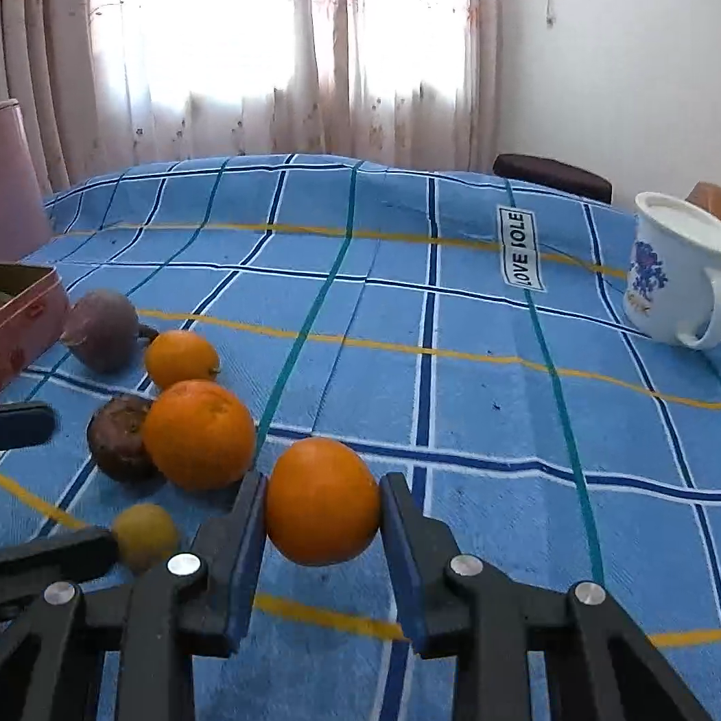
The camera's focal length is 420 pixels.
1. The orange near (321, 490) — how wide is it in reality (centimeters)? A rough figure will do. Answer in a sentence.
The orange near (321, 490) has a width of 3 centimetres.
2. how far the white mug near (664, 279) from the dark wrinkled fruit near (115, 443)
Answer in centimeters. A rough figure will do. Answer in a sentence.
Taking depth into account, the white mug near (664, 279) and the dark wrinkled fruit near (115, 443) are 35 centimetres apart.
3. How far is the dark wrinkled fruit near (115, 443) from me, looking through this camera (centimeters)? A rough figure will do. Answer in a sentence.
The dark wrinkled fruit near (115, 443) appears at a camera distance of 16 centimetres.
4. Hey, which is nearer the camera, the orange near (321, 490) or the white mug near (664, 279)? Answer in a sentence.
Out of the orange near (321, 490) and the white mug near (664, 279), closest to the camera is the orange.
